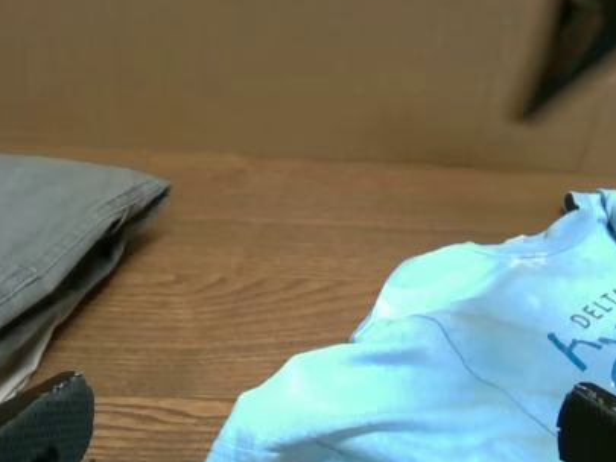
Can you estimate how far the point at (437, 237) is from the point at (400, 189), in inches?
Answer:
4.1 inches
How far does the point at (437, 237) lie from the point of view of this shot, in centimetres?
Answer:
46.9 centimetres
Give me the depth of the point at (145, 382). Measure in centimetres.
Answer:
30.6 centimetres
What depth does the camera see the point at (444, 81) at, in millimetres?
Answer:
563 millimetres
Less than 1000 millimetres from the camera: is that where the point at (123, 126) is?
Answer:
yep
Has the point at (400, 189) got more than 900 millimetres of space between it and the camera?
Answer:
nope
